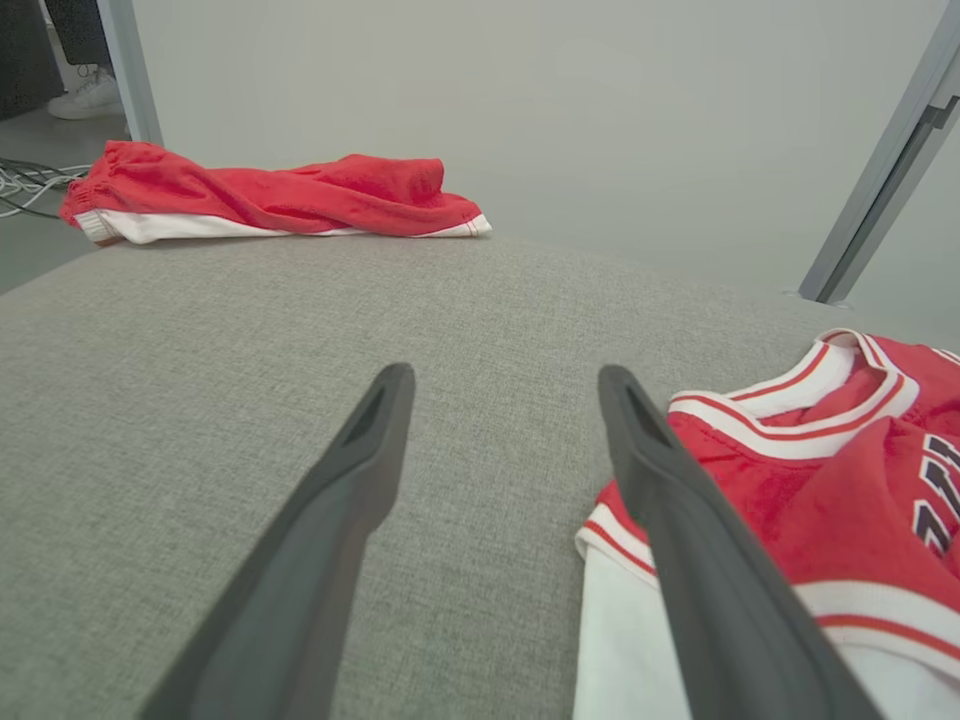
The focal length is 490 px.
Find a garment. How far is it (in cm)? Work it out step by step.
Pixel: (147, 198)
Edges: (68, 192), (443, 192)
Size in the image = 443 - 68 = 375 px
Physical size ≈ 25.8 cm
Distance from the camera = focal length · physical size / size in the image = 490 · 25.8 / 375 = 33.7 cm
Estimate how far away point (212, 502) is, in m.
0.17
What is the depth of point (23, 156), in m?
1.19
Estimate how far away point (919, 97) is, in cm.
51.6
